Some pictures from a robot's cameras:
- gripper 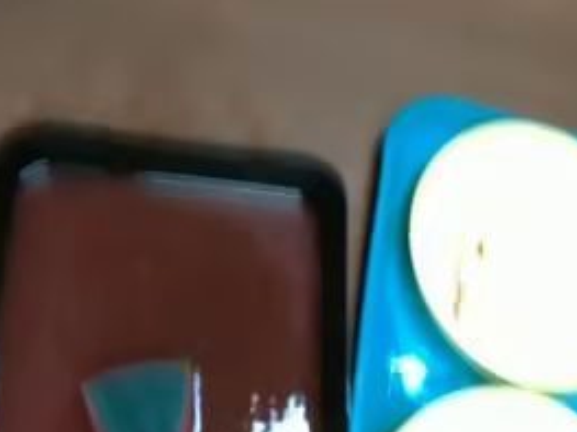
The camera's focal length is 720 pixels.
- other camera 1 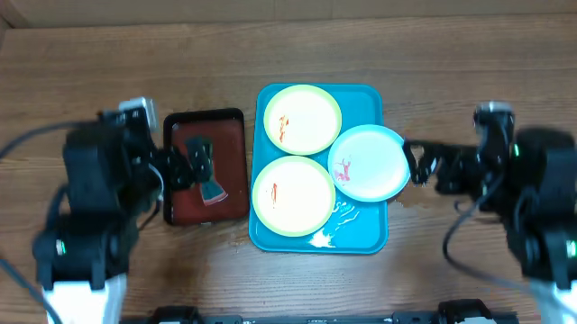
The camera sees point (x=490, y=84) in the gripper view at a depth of 526 mm.
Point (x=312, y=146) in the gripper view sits 471 mm from the camera.
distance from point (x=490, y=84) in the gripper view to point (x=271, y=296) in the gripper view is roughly 242 mm
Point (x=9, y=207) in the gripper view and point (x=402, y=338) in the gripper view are 231 mm apart.
